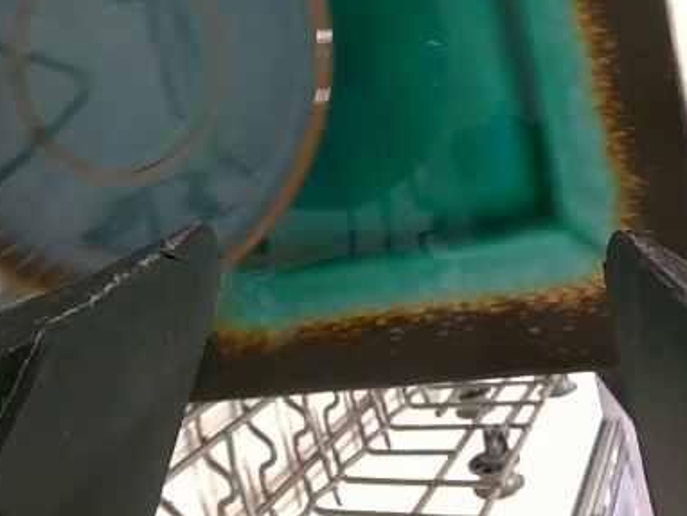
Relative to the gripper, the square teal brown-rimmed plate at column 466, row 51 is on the right.
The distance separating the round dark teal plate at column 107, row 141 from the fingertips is 10.6 centimeters.
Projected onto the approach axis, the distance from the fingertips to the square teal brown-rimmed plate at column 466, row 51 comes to 8.8 centimeters.
